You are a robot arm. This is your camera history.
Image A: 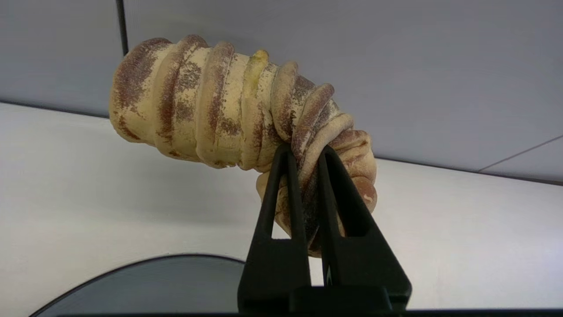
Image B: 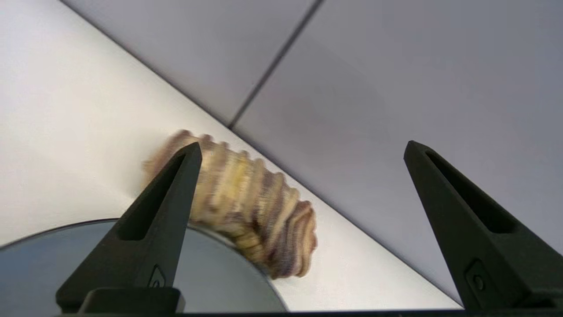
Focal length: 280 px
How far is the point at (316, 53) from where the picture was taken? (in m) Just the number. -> 0.202
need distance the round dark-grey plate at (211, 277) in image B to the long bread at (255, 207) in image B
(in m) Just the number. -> 0.058
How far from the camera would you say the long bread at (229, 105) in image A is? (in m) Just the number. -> 0.105
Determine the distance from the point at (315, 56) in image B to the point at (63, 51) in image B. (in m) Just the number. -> 0.207
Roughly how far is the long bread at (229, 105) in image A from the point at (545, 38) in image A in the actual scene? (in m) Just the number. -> 0.213
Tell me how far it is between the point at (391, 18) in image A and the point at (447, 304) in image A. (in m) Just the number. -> 0.260
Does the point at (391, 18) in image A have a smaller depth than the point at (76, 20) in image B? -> Yes.
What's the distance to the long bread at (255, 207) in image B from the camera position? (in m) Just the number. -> 0.219
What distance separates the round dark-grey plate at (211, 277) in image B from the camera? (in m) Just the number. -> 0.195
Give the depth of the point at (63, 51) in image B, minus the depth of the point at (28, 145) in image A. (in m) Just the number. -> 0.035
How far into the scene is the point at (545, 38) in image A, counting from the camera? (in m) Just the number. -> 0.183
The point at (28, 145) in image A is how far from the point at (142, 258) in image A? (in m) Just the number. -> 0.113
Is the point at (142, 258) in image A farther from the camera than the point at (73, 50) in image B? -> No.
